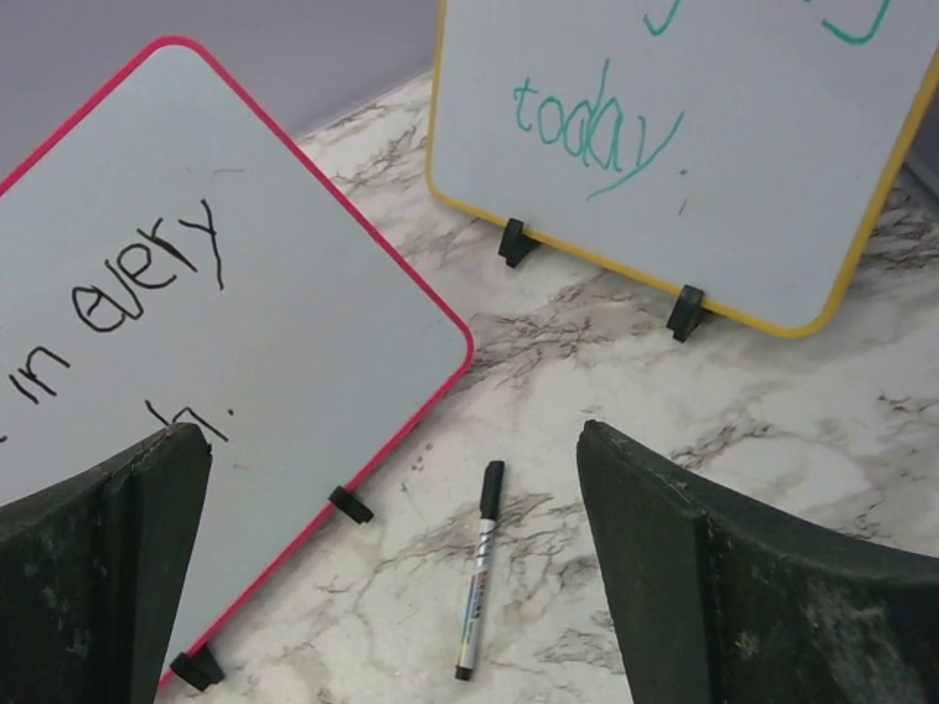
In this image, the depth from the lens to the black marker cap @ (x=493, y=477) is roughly 0.441 m.
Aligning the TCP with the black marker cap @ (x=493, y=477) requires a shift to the right.
